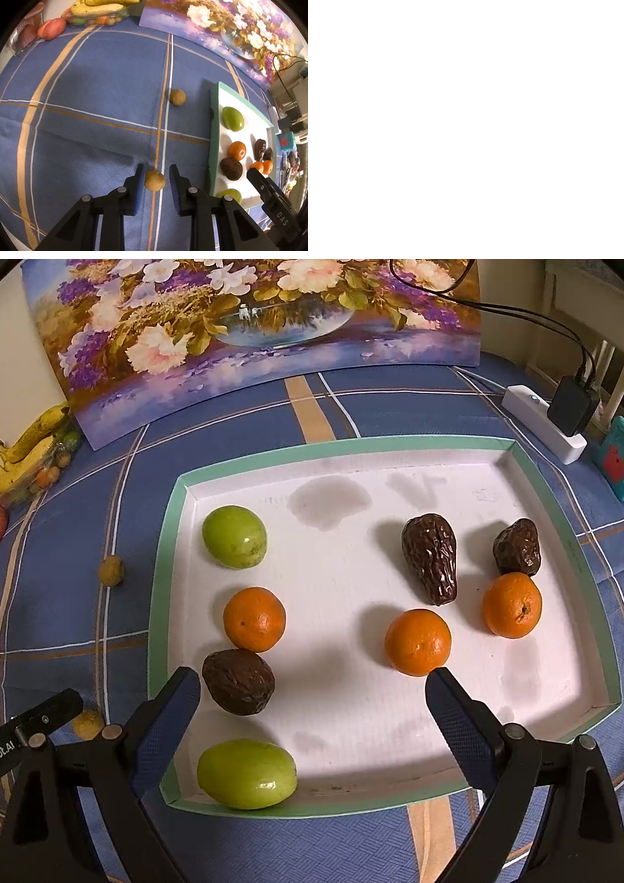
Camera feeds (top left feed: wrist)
Can you estimate how wide the longan near column 154, row 182 actually is (inches)? Digits only. -> 1.0
Who is nearer to the camera, the blue checked cloth near column 96, row 87 or the longan near column 154, row 182? -> longan
Find the distance between the longan near column 154, row 182 and the blue checked cloth near column 96, row 87. Give it in inches. Digits only. -> 6.0
